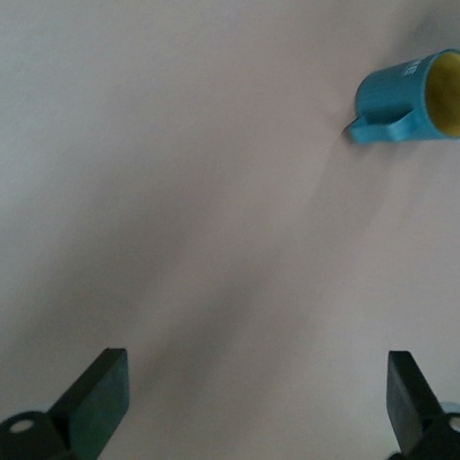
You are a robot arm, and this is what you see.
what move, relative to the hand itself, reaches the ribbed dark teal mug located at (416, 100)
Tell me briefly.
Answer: Roughly 0.121 metres right, 0.123 metres up and 0.227 metres forward.
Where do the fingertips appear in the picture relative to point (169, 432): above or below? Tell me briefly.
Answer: In the picture, the fingertips are above point (169, 432).
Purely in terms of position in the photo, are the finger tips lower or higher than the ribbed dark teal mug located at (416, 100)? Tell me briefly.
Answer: The finger tips are lower in the photo.
